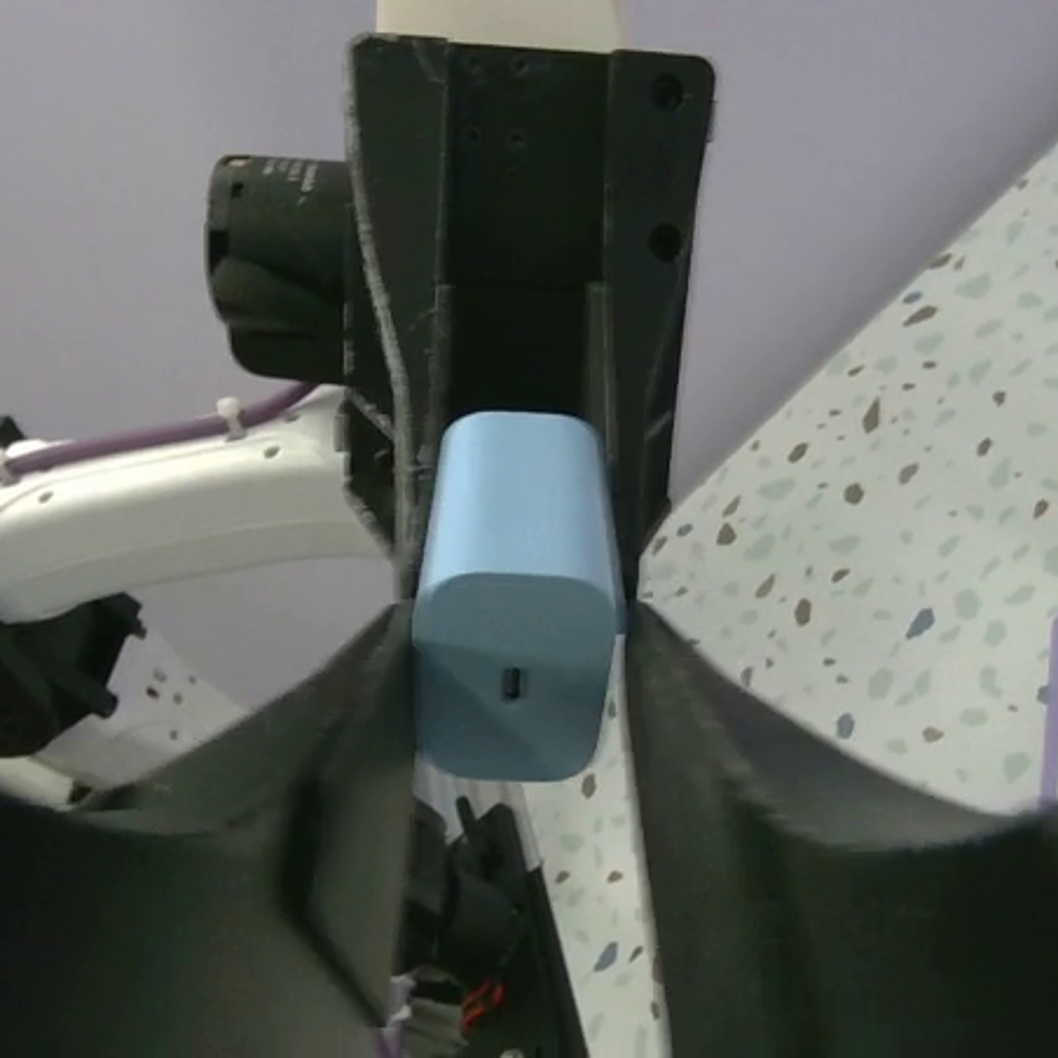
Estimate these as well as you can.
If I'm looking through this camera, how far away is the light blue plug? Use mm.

121 millimetres

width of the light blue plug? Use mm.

27 millimetres

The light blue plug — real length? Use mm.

57 millimetres

